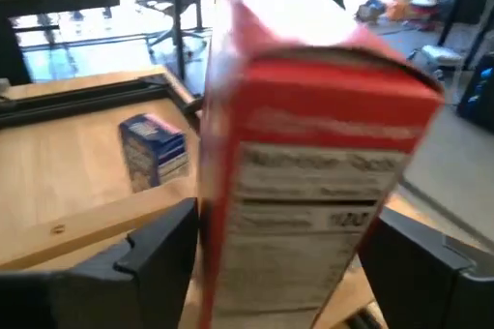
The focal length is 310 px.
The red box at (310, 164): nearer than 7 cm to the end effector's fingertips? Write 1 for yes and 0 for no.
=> 1
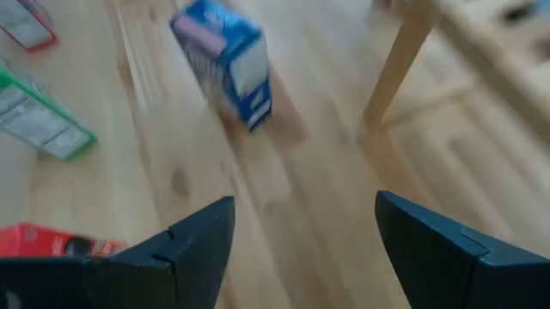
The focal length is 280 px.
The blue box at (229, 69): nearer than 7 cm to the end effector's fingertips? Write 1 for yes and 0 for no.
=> 0
